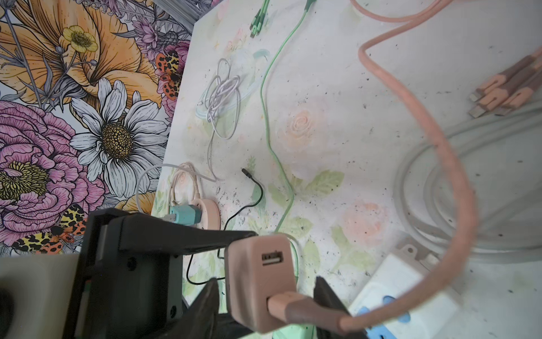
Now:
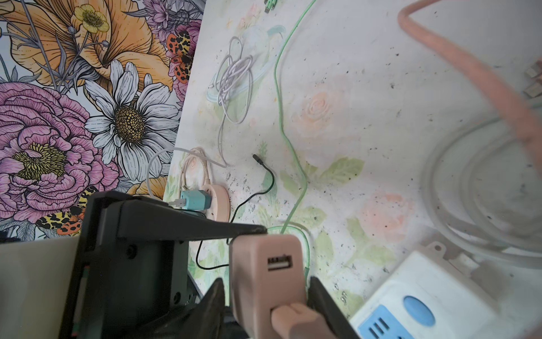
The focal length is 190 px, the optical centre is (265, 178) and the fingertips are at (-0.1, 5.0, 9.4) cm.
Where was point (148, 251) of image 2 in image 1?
[145, 264]
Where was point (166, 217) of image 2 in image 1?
[165, 228]
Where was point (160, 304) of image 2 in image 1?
[157, 317]
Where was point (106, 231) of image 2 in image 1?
[106, 246]
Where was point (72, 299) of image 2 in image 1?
[69, 315]
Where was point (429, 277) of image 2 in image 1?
[403, 277]
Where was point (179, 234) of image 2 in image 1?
[178, 243]
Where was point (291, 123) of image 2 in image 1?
[277, 139]
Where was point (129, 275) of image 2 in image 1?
[130, 286]
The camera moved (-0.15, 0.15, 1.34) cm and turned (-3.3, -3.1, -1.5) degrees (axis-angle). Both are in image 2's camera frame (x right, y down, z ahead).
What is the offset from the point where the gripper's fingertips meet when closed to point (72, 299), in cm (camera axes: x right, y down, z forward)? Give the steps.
In image 1: (69, 315)
Lens distortion: small
Without the rotation = (69, 315) rotated by (3.3, 3.1, 1.5) degrees = (93, 288)
Disparity in x = 93 - 72 = 21 px
Pixels from centre = 93 - 265 = -172 px
Depth = (focal length * move right - pixels from centre * move ahead) / disparity = (190 * (-0.15) - (-172) * 1.34) / 21 = (-28.5 - (-230.48)) / 21 = 201.98 / 21 = 9.6 cm
Right of the camera ≈ -9.9 cm
Down from the camera ≈ 5.7 cm
From the fingertips = (right, down, depth) - fingertips = (-9.9, 5.7, 9.6) - (-0.1, 5.0, 9.4) = (-9.8, 0.7, 0.2) cm
If I closed now, would that point be between the fingertips? no
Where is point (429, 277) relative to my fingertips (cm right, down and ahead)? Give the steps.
In image 1: (403, 277)
Lens distortion: small
Without the rotation = (403, 277) rotated by (3.3, 3.1, 1.5) degrees = (412, 271)
Disparity in x = 412 - 429 = -17 px
Pixels from centre = 412 - 265 = 147 px
Depth = (focal length * move right - pixels from centre * move ahead) / disparity = (190 * (-0.15) - 147 * 1.34) / (-17) = (-28.5 - 196.98) / (-17) = -225.48 / (-17) = 13.3 cm
Right of the camera ≈ 11.5 cm
Down from the camera ≈ 6.4 cm
From the fingertips = (right, down, depth) - fingertips = (11.5, 6.4, 13.3) - (-0.1, 5.0, 9.4) = (11.6, 1.4, 3.9) cm
If I closed now, would that point be between the fingertips? no
